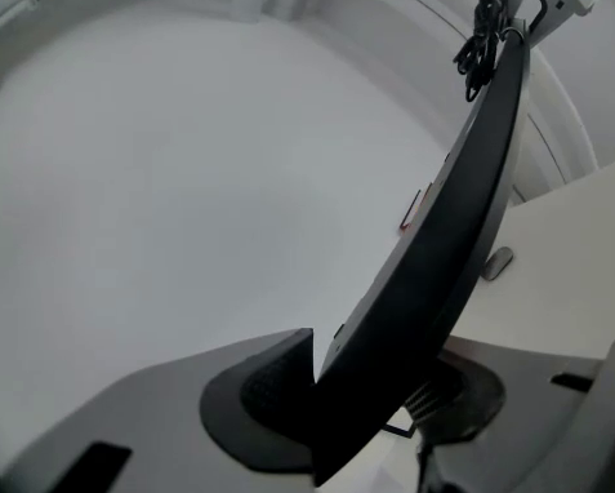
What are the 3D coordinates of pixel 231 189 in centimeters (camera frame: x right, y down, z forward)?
(-14.7, -10.6, 35.7)

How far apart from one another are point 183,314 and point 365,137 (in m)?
0.590

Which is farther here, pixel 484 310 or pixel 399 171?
pixel 399 171

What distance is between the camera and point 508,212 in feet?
1.340

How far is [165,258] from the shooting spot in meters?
0.302

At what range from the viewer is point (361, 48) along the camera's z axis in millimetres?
656

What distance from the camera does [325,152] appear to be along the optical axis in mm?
435

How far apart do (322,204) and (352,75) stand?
588mm

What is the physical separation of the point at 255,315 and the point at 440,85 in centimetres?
115.1

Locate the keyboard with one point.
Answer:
(459, 232)

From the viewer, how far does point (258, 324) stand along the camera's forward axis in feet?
1.046

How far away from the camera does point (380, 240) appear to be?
0.420m

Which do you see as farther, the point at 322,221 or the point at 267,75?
the point at 267,75

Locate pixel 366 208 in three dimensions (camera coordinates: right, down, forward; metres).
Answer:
(0.137, -0.088, 0.429)

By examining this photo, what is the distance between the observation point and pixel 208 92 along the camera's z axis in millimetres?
387

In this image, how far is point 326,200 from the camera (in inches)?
15.98

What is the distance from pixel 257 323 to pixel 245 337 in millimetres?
30

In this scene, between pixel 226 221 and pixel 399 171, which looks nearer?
pixel 226 221
